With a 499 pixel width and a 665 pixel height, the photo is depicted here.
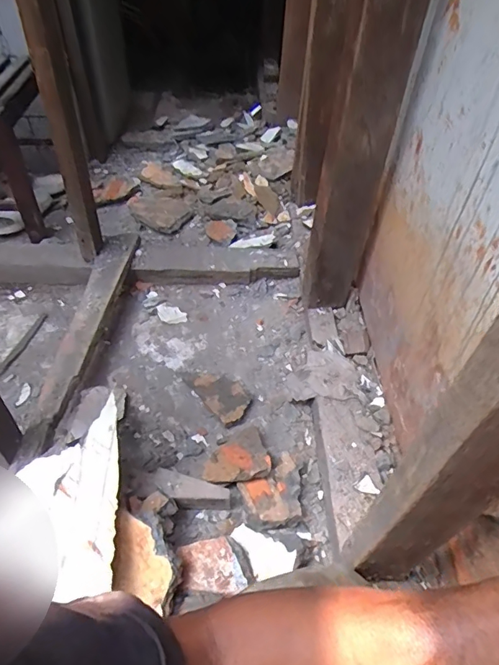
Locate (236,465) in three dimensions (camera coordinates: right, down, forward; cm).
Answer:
(-2.6, 27.1, 92.1)

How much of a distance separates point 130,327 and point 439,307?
0.82 metres

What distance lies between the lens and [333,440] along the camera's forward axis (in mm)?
969

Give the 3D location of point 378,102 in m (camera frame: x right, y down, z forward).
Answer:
(0.242, -0.433, 0.851)

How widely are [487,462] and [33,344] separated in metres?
1.11

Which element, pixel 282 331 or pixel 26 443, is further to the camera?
pixel 282 331

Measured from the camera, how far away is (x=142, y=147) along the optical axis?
191.7 centimetres

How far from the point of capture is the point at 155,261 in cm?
136.9

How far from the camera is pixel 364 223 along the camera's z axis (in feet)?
3.51

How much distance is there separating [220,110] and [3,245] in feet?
4.24

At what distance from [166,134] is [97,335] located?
1.27 m

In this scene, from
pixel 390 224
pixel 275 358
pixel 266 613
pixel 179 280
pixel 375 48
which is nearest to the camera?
pixel 266 613

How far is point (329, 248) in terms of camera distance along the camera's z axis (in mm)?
1111

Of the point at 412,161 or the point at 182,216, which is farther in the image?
the point at 182,216

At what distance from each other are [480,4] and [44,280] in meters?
1.21

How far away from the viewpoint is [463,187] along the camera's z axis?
0.71 metres

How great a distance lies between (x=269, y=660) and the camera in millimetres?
281

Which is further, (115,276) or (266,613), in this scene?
(115,276)

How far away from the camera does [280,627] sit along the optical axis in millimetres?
291

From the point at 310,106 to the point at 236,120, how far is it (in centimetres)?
94.8

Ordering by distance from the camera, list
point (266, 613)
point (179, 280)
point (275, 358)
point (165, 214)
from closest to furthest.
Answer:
point (266, 613), point (275, 358), point (179, 280), point (165, 214)

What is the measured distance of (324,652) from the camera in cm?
27.8

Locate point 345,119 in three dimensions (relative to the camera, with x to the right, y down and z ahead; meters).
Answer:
(0.186, -0.413, 0.877)
